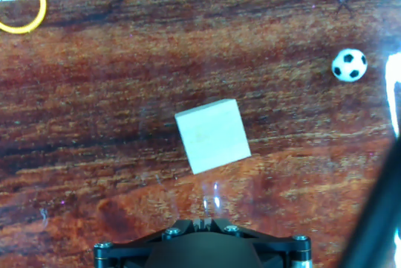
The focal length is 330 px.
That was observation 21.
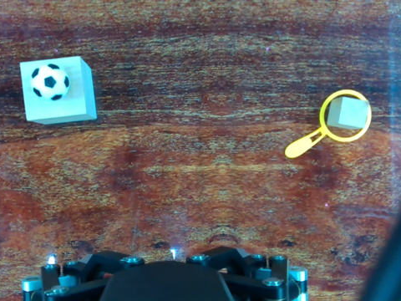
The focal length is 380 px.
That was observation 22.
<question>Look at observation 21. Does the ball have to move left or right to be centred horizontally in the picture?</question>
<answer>left</answer>
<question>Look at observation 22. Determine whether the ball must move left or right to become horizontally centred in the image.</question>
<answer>right</answer>
